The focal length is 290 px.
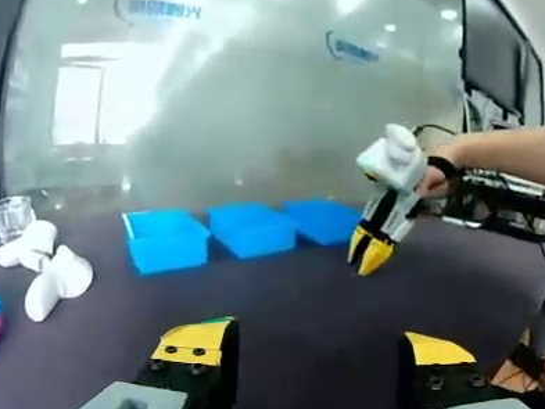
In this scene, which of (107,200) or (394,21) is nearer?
(107,200)

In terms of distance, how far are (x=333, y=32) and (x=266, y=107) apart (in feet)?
1.178

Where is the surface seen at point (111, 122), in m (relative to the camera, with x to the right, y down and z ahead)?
(-0.395, -0.190, 0.615)

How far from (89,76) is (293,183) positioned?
0.656 metres

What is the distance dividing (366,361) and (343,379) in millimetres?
33

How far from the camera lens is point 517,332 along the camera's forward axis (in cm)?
22.2

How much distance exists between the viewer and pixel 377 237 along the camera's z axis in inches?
15.07

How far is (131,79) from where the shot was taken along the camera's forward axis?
0.611 m

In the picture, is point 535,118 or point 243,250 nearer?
point 243,250

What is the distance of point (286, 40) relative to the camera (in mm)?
770

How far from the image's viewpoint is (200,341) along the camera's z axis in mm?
91

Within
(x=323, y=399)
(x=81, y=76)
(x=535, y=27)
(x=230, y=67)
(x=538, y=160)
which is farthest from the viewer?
(x=535, y=27)

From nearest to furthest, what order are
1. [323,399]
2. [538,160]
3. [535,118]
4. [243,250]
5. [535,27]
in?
[323,399] < [538,160] < [243,250] < [535,27] < [535,118]

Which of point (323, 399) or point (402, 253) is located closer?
point (323, 399)

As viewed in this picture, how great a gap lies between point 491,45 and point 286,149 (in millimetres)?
797

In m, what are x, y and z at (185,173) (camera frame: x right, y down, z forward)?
(-0.227, -0.077, 0.734)

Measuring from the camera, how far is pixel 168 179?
2.350ft

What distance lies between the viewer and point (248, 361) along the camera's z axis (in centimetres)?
23.1

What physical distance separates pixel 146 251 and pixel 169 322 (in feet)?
0.432

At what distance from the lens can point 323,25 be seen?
0.813m

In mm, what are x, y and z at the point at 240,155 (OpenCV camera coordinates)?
(-89, -131, 794)

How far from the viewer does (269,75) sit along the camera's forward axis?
0.776m

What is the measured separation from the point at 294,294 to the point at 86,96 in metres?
0.638
